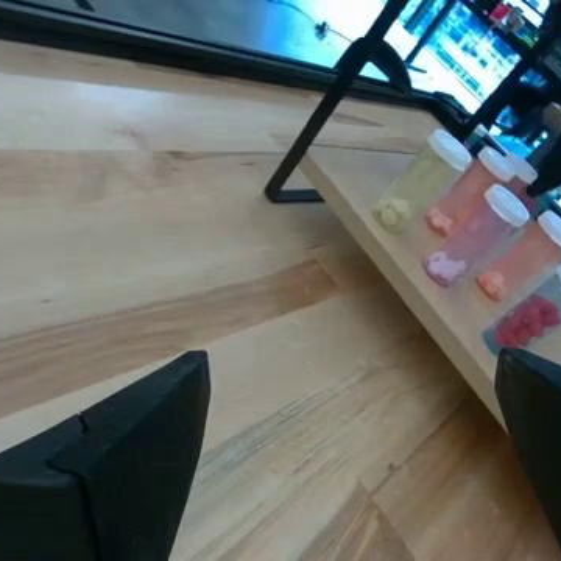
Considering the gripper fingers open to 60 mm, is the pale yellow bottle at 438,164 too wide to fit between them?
no
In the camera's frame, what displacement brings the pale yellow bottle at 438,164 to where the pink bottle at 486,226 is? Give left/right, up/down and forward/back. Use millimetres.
right: 26 mm, down: 35 mm, back: 3 mm
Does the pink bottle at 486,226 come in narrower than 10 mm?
no
